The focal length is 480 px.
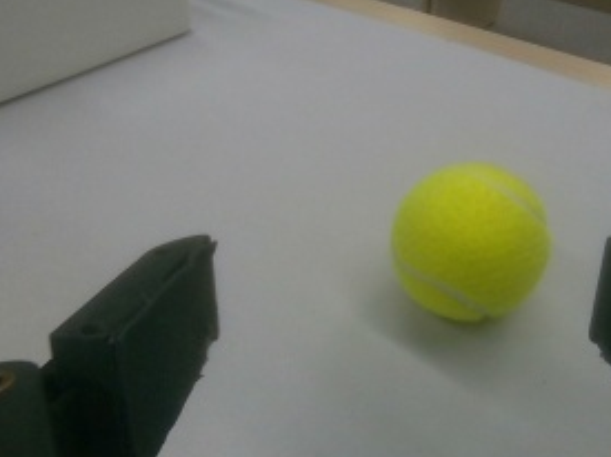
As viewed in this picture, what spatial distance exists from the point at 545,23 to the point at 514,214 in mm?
2351

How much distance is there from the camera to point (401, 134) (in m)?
0.327

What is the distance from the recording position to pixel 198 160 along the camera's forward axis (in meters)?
0.316

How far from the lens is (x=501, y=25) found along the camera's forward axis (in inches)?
82.14

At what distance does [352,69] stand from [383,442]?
301mm

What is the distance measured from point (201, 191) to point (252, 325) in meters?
0.102

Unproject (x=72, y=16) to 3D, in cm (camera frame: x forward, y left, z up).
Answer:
(37.5, 17.0, 15.7)

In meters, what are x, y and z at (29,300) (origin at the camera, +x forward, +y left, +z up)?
(0.244, 0.130, -0.034)

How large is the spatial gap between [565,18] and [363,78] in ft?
7.164

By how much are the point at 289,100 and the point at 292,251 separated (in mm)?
153

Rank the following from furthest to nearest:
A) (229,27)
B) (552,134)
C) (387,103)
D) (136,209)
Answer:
1. (229,27)
2. (387,103)
3. (552,134)
4. (136,209)

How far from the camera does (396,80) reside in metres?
0.380

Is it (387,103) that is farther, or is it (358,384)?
(387,103)

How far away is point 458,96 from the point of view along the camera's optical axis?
35.8 cm

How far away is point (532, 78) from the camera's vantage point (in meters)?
0.375

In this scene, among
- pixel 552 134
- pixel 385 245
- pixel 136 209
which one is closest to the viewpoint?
pixel 385 245

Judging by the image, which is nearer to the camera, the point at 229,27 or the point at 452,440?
the point at 452,440

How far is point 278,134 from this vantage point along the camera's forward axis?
13.12 inches

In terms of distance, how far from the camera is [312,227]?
0.268 meters

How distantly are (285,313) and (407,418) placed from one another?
0.239 ft

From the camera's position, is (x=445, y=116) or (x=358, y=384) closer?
(x=358, y=384)

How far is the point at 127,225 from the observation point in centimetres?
27.7

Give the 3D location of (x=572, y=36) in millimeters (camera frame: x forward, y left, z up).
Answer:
(2014, -1182, 855)
